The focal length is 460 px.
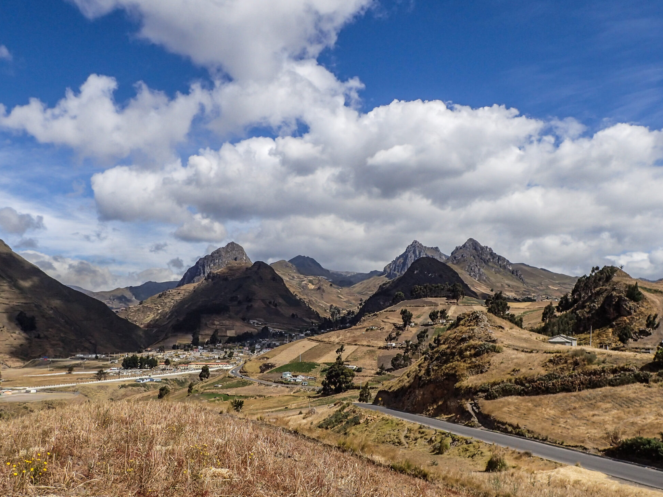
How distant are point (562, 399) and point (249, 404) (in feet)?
165

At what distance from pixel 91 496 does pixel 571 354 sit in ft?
153

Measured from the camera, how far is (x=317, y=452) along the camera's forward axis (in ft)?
52.3

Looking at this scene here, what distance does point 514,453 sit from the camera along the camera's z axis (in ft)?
93.0

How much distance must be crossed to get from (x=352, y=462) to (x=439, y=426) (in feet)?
95.6

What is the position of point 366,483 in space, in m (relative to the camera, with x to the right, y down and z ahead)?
(0.91, 6.11, 11.92)

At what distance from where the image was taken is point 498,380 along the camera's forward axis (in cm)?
4667

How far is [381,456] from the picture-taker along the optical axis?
1797 cm

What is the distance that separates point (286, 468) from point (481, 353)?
48.3 meters

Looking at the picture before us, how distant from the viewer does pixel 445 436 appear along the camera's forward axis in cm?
3327

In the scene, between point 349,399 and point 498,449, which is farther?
point 349,399

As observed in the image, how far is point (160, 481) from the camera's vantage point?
948 cm

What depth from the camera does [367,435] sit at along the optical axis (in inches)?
1427

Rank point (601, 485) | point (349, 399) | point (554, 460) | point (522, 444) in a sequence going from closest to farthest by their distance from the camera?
1. point (601, 485)
2. point (554, 460)
3. point (522, 444)
4. point (349, 399)

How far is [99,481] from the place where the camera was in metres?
9.31

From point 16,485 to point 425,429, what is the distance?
3344 cm

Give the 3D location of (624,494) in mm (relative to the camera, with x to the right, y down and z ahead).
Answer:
(12555, 10577, 19662)

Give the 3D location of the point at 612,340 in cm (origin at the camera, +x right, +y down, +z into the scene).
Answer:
(4882, 1602, 7974)

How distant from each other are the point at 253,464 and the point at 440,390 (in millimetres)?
47108

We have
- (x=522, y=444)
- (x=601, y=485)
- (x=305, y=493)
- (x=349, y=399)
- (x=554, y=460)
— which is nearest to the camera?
(x=305, y=493)

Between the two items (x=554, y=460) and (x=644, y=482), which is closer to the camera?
(x=644, y=482)

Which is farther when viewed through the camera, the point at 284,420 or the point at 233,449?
the point at 284,420

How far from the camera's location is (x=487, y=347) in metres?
55.8
